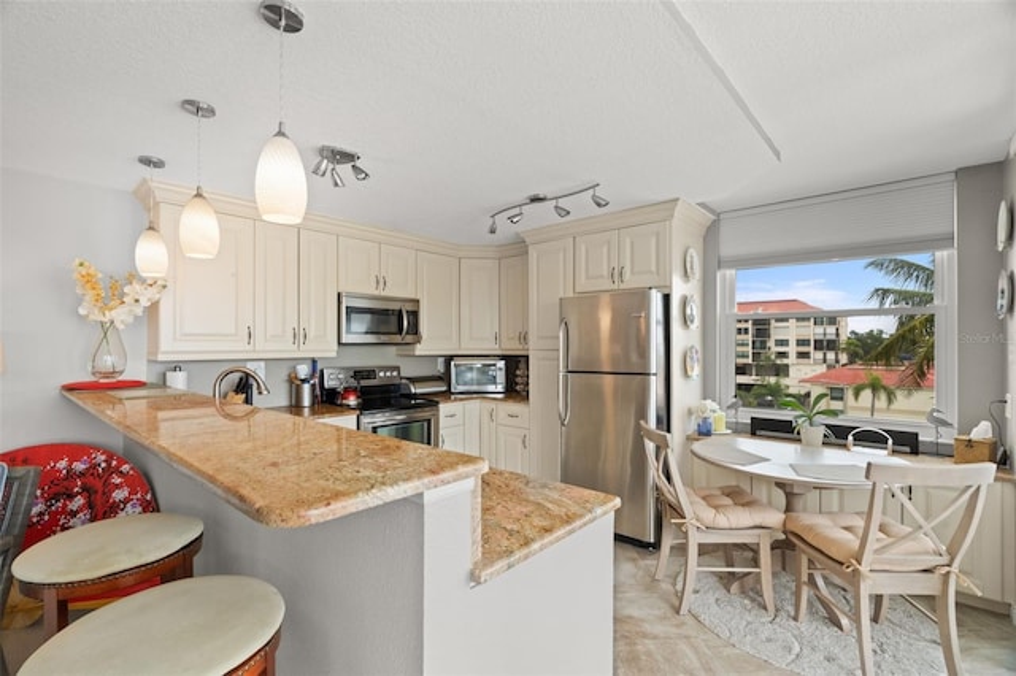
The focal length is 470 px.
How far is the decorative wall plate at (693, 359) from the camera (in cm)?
326.6
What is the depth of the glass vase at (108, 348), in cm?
254.0
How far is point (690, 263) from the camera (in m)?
3.27
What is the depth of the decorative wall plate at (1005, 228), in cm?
232.4
